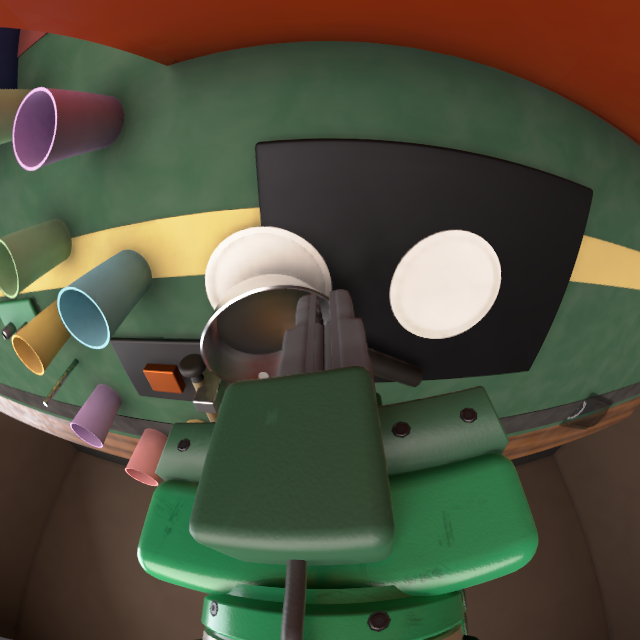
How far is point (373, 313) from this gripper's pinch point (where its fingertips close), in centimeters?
10.4

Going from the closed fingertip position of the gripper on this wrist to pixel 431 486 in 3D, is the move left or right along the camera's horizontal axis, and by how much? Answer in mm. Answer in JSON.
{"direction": "right", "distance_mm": 19}

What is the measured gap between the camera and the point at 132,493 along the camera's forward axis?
6.751 ft

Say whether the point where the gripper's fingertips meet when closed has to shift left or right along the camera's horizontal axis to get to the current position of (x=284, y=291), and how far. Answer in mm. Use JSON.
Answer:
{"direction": "left", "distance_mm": 32}

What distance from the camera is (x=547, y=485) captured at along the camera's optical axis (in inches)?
76.84

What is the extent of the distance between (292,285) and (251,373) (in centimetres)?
10.5

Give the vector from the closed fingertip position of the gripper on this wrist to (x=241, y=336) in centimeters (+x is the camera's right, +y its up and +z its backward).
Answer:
(-7.1, -1.8, -7.8)

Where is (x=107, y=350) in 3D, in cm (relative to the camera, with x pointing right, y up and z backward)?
(-27.8, -4.0, -29.9)

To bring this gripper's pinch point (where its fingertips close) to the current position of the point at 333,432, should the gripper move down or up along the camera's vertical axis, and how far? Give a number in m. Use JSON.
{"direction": "down", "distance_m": 0.022}

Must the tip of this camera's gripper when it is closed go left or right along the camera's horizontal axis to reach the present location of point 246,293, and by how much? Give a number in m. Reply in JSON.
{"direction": "left", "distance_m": 0.050}

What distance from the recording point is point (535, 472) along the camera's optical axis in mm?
2116

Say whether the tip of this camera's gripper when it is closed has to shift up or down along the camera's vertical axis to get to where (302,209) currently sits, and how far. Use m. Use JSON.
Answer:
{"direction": "up", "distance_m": 0.079}

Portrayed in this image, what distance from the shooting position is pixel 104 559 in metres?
1.398

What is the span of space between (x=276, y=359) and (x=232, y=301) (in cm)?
10.1

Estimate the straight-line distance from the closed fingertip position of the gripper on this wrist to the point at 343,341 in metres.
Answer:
0.048

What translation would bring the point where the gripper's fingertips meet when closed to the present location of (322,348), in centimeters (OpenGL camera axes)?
(-0.3, -1.5, 4.3)

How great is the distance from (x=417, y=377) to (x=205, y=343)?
201 mm

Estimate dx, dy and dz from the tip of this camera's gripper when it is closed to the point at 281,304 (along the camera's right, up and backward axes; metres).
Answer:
(-0.035, 0.009, -0.068)

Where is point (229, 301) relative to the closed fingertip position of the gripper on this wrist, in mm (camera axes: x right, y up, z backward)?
(-61, 8, -15)

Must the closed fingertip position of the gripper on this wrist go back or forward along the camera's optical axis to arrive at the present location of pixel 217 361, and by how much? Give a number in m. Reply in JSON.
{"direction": "forward", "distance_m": 0.061}
